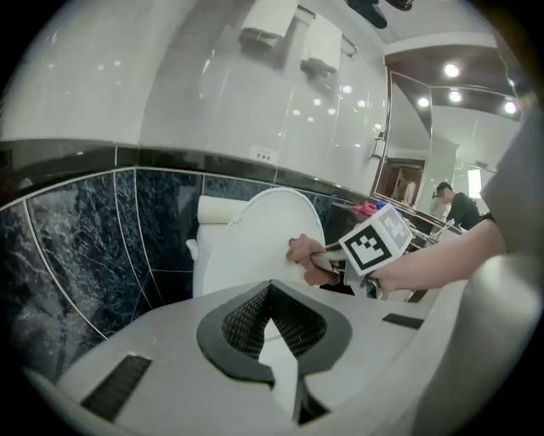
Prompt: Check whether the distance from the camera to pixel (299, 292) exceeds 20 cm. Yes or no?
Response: No

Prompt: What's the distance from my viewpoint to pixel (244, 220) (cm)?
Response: 25.7

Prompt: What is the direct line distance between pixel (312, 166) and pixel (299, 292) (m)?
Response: 0.509

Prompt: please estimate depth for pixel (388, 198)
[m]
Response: 0.672

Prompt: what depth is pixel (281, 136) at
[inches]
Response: 15.9

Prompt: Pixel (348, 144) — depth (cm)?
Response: 51.6

